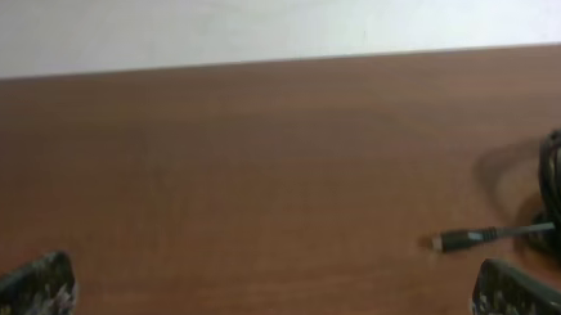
[request] Is the small connector at (454, 239) inside 60 centimetres of the manipulator's finger tips? Answer yes or no.
[reply] Yes
